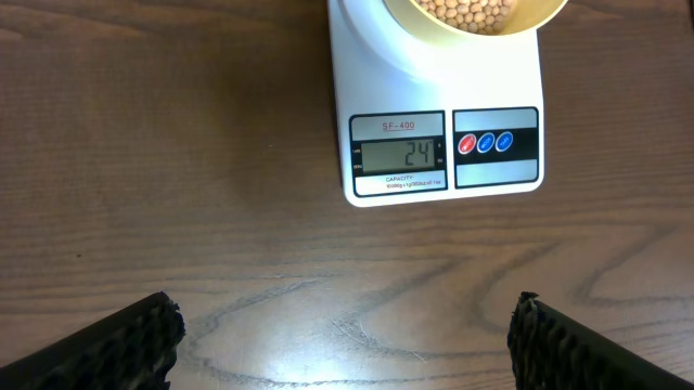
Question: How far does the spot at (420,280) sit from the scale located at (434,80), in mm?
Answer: About 142 mm.

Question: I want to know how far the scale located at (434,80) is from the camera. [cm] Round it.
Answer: 24 cm, roughly.

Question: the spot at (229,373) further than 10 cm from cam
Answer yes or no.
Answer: yes

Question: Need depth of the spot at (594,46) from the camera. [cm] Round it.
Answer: Close to 29 cm.

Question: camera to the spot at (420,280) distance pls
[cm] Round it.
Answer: It's 26 cm away.

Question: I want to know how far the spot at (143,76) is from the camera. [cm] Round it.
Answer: Approximately 23 cm.

